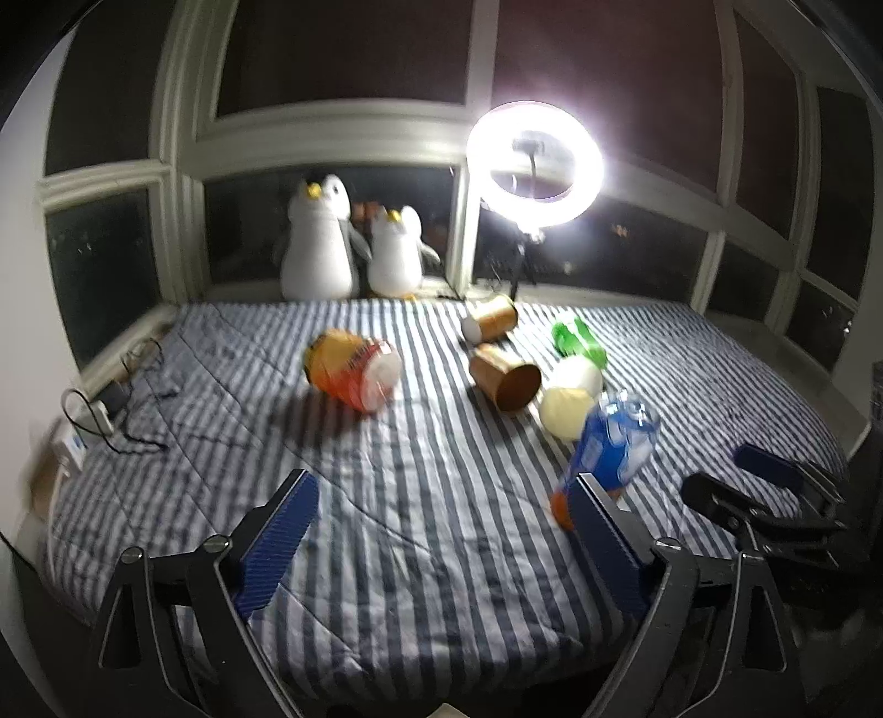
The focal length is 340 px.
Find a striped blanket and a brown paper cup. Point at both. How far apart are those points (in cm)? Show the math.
Striped blanket: at (434, 576), depth ≈ 24.2 cm
Brown paper cup: at (501, 375), depth ≈ 40.3 cm
Offset across the image ≈ 18.1 cm
Depth offset = 40.3 − 24.2 = 16.1 cm
Distance = √(offset across the image² + depth offset²) = √(18.1² + 16.1²) = 24.2 cm
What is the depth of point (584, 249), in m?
0.871
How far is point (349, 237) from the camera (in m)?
0.669
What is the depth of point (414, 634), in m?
0.199
